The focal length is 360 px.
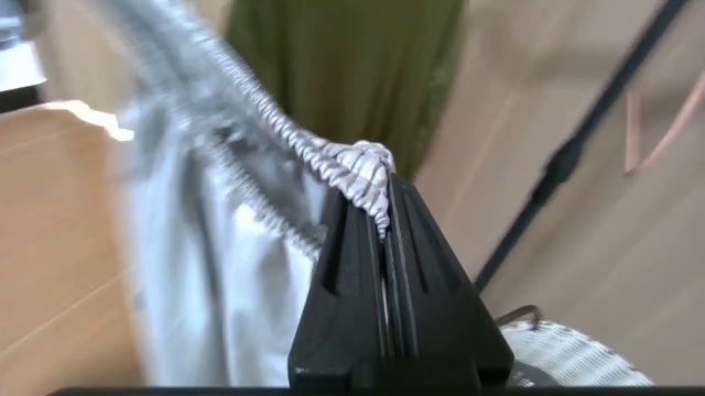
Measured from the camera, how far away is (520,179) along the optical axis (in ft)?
2.484

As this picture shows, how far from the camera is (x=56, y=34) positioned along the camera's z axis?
1018mm

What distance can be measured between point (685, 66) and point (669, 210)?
289mm

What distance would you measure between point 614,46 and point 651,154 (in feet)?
0.718

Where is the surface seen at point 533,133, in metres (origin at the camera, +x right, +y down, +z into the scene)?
(0.355, -0.128, 0.684)

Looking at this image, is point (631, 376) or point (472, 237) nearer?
point (631, 376)

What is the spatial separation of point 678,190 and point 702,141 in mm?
104

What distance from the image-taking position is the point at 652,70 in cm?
56.5

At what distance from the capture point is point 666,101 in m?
0.584

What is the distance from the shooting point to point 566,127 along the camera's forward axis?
659mm

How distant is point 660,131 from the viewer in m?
0.613

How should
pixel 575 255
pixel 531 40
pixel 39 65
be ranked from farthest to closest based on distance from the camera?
pixel 39 65, pixel 575 255, pixel 531 40

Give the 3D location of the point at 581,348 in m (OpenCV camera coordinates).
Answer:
(0.428, 0.273, 0.654)

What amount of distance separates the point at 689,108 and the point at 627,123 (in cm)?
8.1

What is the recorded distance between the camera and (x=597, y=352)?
63.1cm

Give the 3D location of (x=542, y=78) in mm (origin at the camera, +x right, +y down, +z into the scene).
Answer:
(338, -213, 619)

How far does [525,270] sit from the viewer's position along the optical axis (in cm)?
90.4

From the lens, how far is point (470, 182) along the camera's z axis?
797 millimetres

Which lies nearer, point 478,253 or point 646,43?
point 646,43

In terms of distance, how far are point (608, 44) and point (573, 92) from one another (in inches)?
3.39

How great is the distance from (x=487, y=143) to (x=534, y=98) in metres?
0.122

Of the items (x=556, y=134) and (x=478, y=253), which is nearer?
(x=556, y=134)

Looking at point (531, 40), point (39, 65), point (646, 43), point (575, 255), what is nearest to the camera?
point (646, 43)
